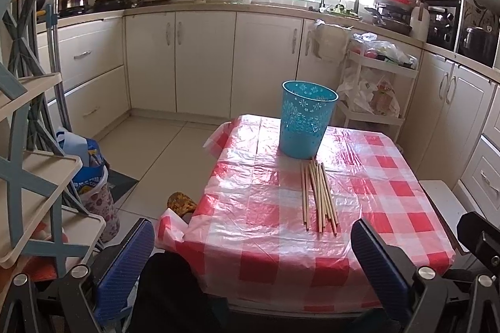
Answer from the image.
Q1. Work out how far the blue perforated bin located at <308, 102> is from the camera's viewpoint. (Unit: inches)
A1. 19.4 inches.

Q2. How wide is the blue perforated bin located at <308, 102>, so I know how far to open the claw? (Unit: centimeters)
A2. 10.7 centimeters.

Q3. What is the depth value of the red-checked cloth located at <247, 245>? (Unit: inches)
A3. 13.8 inches.

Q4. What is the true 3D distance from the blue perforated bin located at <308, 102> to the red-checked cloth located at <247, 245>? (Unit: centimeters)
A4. 30.9 centimeters.

